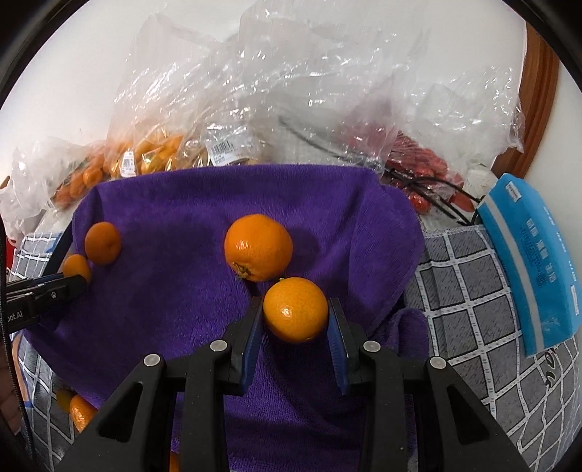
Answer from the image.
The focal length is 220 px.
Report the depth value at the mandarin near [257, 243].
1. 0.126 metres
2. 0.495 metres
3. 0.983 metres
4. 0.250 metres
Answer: 1
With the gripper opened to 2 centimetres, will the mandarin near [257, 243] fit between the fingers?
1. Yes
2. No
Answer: 2
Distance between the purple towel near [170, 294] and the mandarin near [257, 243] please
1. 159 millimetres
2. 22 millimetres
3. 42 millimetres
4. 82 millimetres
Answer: 4
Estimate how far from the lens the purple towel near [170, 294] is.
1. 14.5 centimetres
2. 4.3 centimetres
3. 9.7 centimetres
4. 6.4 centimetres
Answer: 1
